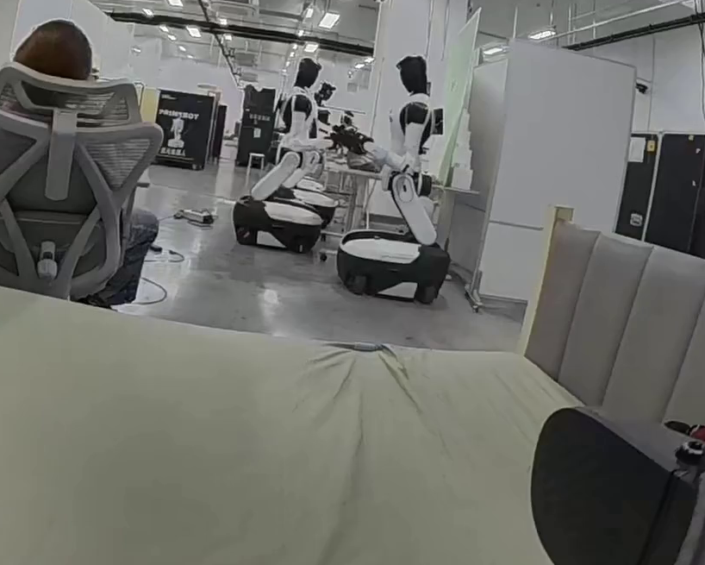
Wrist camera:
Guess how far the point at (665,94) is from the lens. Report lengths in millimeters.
6176mm
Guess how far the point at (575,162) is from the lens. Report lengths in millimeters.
3043mm
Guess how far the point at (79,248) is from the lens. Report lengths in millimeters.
1195mm
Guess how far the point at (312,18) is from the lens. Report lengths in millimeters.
6979mm
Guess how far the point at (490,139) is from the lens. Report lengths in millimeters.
3218mm
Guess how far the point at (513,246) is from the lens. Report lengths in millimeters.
3186mm
